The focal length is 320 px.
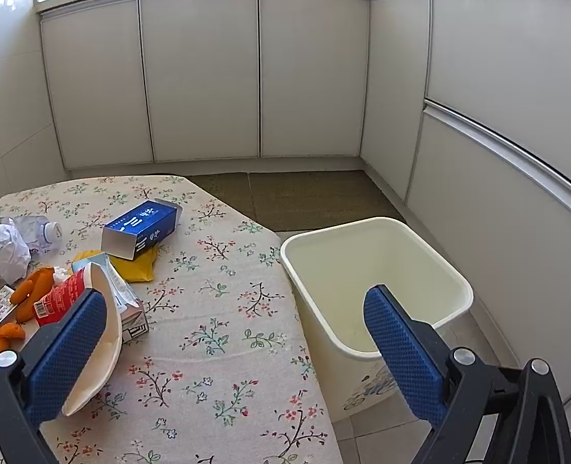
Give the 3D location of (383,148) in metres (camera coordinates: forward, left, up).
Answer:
(1.039, -0.348, 0.280)

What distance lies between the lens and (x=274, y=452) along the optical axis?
8.63 inches

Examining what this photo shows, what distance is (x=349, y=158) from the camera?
125.8 centimetres

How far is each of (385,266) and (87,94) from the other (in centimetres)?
110.5

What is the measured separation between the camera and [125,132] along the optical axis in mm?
1023

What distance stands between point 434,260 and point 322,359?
0.23 metres

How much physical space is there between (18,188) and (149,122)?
0.53 metres

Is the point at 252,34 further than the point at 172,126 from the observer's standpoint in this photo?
No

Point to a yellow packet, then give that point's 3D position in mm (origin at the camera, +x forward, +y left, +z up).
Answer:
(139, 267), at (381, 188, -49)

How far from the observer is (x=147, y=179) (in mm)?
589

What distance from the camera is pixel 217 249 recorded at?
0.44 metres

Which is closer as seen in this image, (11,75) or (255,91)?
(11,75)

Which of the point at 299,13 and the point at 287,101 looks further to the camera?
the point at 287,101

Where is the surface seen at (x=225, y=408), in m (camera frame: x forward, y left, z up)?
(0.252, 0.048, -0.161)

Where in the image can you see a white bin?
(375, 280)

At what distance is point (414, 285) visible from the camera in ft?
1.61

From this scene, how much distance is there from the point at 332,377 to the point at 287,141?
3.137ft

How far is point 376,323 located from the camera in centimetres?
10.6

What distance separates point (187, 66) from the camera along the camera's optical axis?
3.053ft
